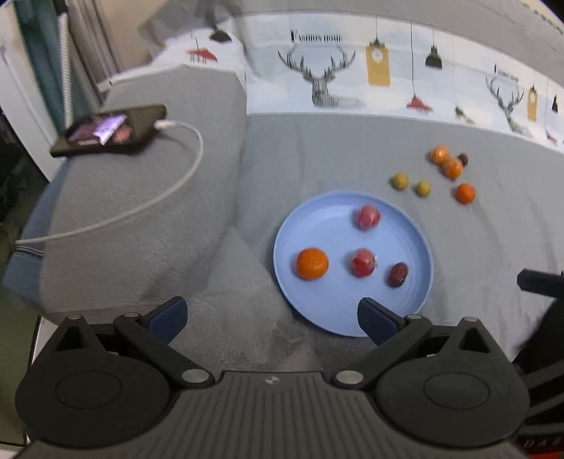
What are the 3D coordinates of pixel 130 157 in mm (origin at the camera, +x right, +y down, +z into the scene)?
(-146, -79, 228)

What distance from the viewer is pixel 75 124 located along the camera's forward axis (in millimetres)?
254

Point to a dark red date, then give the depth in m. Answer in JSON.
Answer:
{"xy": [397, 274], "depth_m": 0.284}

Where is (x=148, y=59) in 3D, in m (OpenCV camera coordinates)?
(-0.450, -0.628, 0.699)

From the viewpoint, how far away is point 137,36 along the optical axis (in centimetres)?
61.9

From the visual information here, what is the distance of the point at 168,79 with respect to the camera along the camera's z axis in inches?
13.12

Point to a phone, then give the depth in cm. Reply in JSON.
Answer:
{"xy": [109, 131], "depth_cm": 23.4}

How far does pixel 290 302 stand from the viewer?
266mm

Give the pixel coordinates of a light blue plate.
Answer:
(409,311)

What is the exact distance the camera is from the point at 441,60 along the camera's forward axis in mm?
474

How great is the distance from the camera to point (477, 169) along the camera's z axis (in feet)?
1.32

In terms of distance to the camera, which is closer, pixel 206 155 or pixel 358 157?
pixel 206 155

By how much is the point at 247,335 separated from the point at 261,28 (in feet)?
2.06

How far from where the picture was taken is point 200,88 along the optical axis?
340mm

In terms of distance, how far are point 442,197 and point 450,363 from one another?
0.40 m

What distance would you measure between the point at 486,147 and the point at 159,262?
68.0cm

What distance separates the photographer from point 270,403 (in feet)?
0.17

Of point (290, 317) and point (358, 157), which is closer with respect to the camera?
point (290, 317)

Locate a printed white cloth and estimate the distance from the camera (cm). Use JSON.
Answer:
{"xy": [353, 71], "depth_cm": 53.3}

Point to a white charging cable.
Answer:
(159, 199)

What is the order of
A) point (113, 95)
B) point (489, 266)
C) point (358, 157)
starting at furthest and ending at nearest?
1. point (358, 157)
2. point (113, 95)
3. point (489, 266)

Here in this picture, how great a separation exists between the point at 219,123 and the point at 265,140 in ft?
0.53
